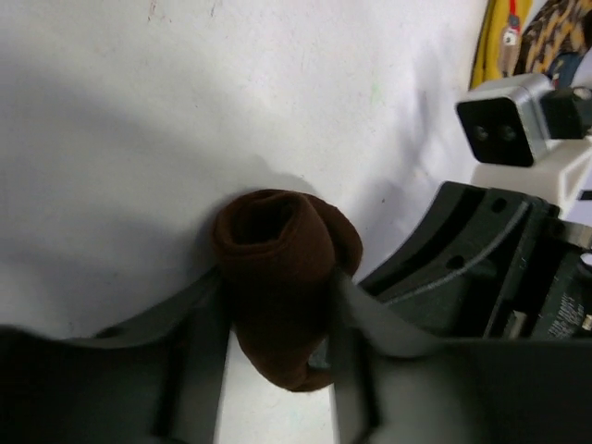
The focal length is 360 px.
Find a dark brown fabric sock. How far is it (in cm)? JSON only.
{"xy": [280, 240], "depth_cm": 12.3}
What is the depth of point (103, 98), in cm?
10.0
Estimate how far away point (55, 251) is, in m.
0.102
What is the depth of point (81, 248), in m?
0.108
